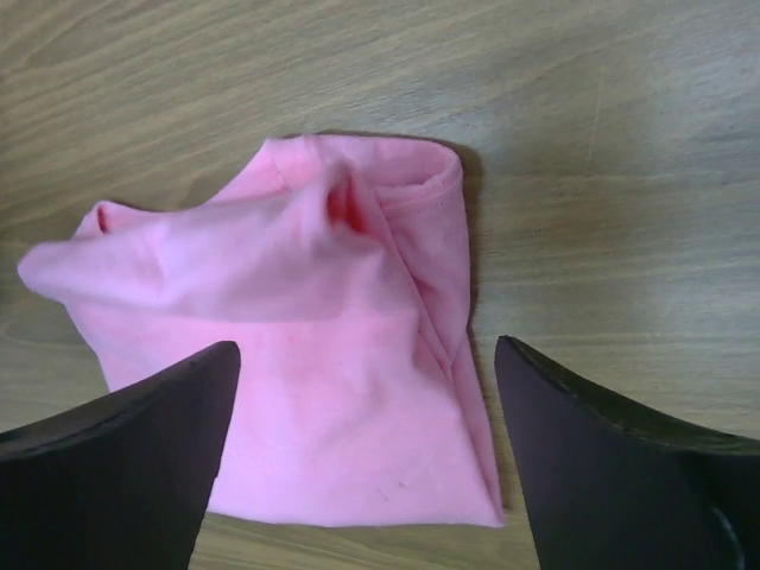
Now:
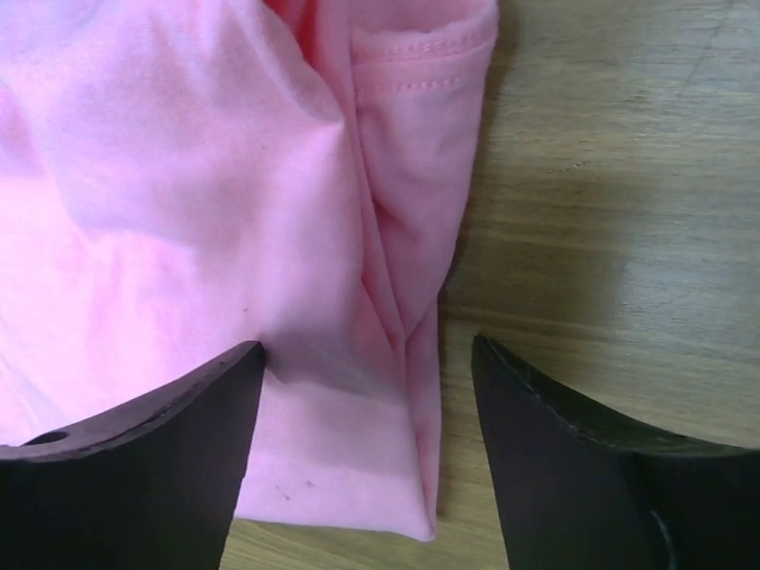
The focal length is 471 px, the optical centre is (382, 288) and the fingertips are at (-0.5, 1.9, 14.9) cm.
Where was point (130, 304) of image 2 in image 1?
[265, 366]
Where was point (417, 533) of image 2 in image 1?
[487, 514]
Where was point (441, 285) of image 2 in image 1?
[466, 322]
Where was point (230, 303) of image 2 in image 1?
[332, 360]
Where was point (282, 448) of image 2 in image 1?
[377, 458]
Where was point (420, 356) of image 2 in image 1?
[463, 374]
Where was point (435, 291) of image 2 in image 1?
[463, 326]
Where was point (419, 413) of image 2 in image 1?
[471, 420]
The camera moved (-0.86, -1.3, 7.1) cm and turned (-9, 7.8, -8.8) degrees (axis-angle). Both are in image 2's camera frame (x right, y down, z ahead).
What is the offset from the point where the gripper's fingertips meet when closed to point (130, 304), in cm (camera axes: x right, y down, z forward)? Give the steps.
Same point in image 1: (265, 366)
Lens distortion: small
With the camera's turn undone = (265, 366) rotated by (9, -7.8, 8.8) degrees = (191, 269)
Disparity in x = 191 - 130 = 61 px
Pixels from centre = 191 - 382 = -191 px
Depth = (focal length × move right - pixels from centre × move ahead) / disparity = (471 × (-0.86) - (-191) × 7.1) / 61 = (-405.06 - (-1356.1)) / 61 = 951.04 / 61 = 15.6 cm
Right of the camera = (x - centre x) × depth / focal length = (130 - 382) × 15.6 / 471 = -8.3 cm
Down from the camera = (y - centre y) × depth / focal length = (304 - 288) × 15.6 / 471 = 0.5 cm
From the fingertips = (right, down, depth) - fingertips = (-8.3, 0.5, 15.6) - (-0.5, 1.9, 14.9) = (-7.8, -1.4, 0.7) cm
Between the fingers? no
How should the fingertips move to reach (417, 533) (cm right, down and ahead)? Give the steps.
Same point in image 1: (487, 514)
Lens distortion: small
With the camera's turn undone = (487, 514) rotated by (9, -7.8, 8.8) degrees = (390, 434)
Disparity in y = 434 - 533 = -99 px
Pixels from centre = 434 - 288 = 146 px
Depth = (focal length × move down - pixels from centre × move ahead) / disparity = (471 × (-1.3) - 146 × 7.1) / (-99) = (-612.3 - 1036.6) / (-99) = -1648.9 / (-99) = 16.7 cm
Right of the camera = (x - centre x) × depth / focal length = (417 - 382) × 16.7 / 471 = 1.2 cm
Down from the camera = (y - centre y) × depth / focal length = (533 - 288) × 16.7 / 471 = 8.7 cm
From the fingertips = (right, down, depth) - fingertips = (1.2, 8.7, 16.7) - (-0.5, 1.9, 14.9) = (1.7, 6.8, 1.8) cm
Between the fingers? no
